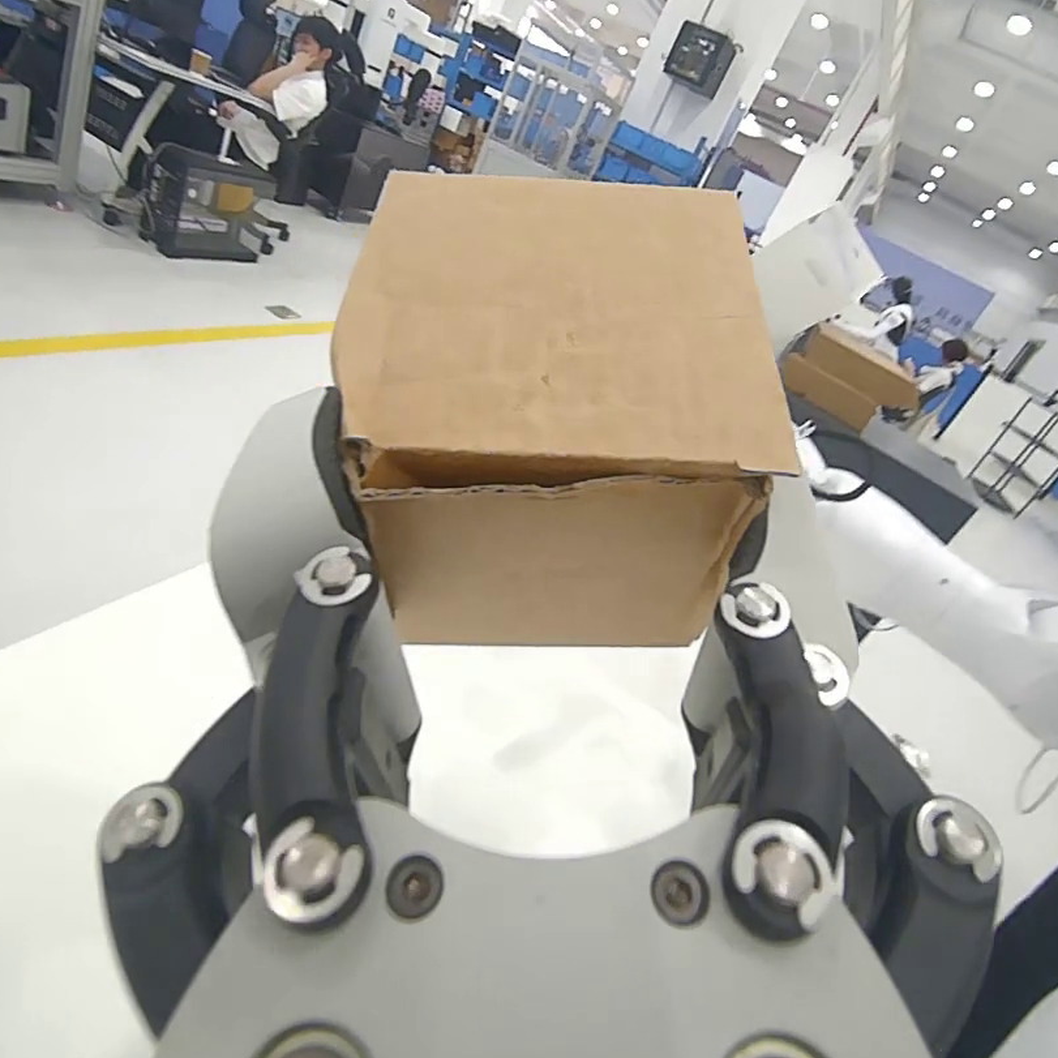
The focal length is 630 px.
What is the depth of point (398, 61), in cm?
458.8
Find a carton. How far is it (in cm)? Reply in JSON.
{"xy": [560, 385], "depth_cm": 10.4}
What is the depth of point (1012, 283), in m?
7.342
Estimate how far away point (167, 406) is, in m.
1.861
